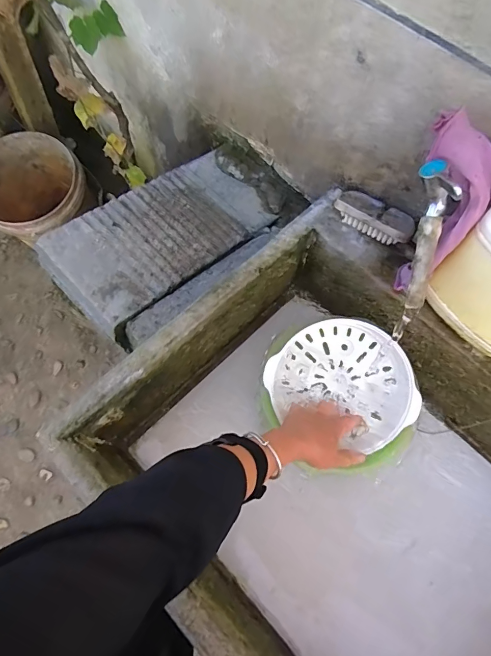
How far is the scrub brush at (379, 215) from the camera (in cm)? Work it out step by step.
Edges: (336, 199), (411, 238)
Real span across the view ≈ 12.6 cm
Span in the image = sqrt((411 - 336)^2 + (238 - 199)^2) = 85 px
Focal length ≈ 390 px
Depth = focal length * real span / span in the image = 390 * 12.6 / 85 = 57.8 cm
